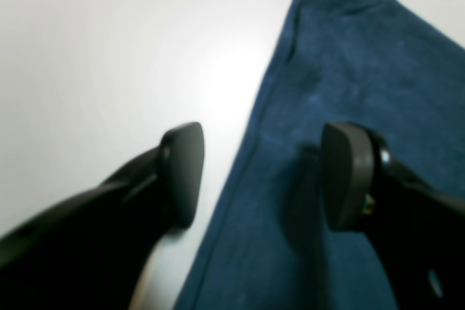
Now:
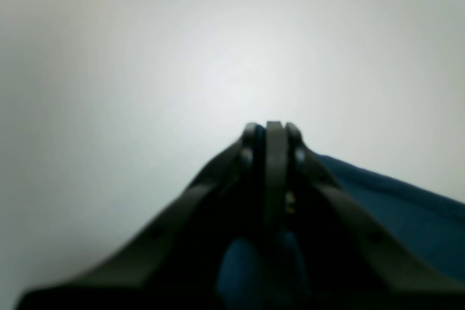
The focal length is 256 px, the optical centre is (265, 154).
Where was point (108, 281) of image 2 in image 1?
on the gripper
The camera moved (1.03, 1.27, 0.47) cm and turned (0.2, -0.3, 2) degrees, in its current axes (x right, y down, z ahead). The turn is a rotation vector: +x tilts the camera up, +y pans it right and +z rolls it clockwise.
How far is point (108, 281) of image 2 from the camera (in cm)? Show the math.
Match in image 1: it moves with the camera, so can't triangulate
Estimated depth ≈ 4.9 cm
